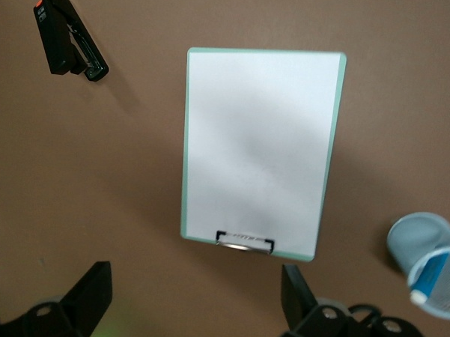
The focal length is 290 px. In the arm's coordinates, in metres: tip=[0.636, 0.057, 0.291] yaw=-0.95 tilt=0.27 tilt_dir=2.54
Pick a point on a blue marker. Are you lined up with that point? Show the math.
Blue marker: pixel (421, 289)
Spot straight below the gripper: (257, 166)
Offset right in the picture ≈ 0.196 m
Offset up in the picture ≈ -0.109 m
Picture right, in the arm's axes = (cos(yaw), sin(yaw)) = (cos(-0.95), sin(-0.95)) = (0.582, -0.813)
Picture up, in the arm's axes = (-sin(yaw), cos(yaw)) = (0.813, 0.582)
Move = offset right × picture right + offset up × picture up = 0.196 × (0.582, -0.813) + (-0.109) × (0.813, 0.582) = (0.025, -0.223) m
New position = tip + move = (0.636, 0.057) + (0.025, -0.223) = (0.661, -0.166) m
Distance to move = √(0.025² + (-0.223)²) = 0.224 m
Lined up (within 0.02 m)? 0.224 ≥ 0.02, so no
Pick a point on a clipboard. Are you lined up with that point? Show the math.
Clipboard: pixel (262, 108)
Spot straight below the gripper: (257, 166)
Offset right in the picture ≈ 0.006 m
Offset up in the picture ≈ 0.086 m
Picture right, in the arm's axes = (cos(yaw), sin(yaw)) = (cos(-0.95), sin(-0.95)) = (0.582, -0.813)
Picture up, in the arm's axes = (-sin(yaw), cos(yaw)) = (0.813, 0.582)
Move = offset right × picture right + offset up × picture up = 0.006 × (0.582, -0.813) + 0.086 × (0.813, 0.582) = (0.073, 0.045) m
New position = tip + move = (0.636, 0.057) + (0.073, 0.045) = (0.709, 0.102) m
Distance to move = √(0.073² + 0.045²) = 0.086 m
Lined up (within 0.02 m)? 0.086 ≥ 0.02, so no
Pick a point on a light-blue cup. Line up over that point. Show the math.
Light-blue cup: pixel (421, 238)
Spot straight below the gripper: (257, 166)
Offset right in the picture ≈ 0.207 m
Offset up in the picture ≈ -0.068 m
Picture right, in the arm's axes = (cos(yaw), sin(yaw)) = (cos(-0.95), sin(-0.95)) = (0.582, -0.813)
Picture up, in the arm's axes = (-sin(yaw), cos(yaw)) = (0.813, 0.582)
Move = offset right × picture right + offset up × picture up = 0.207 × (0.582, -0.813) + (-0.068) × (0.813, 0.582) = (0.065, -0.208) m
New position = tip + move = (0.636, 0.057) + (0.065, -0.208) = (0.701, -0.151) m
Distance to move = √(0.065² + (-0.208)²) = 0.218 m
Lined up to begin with (within 0.02 m)? 0.218 ≥ 0.02, so no
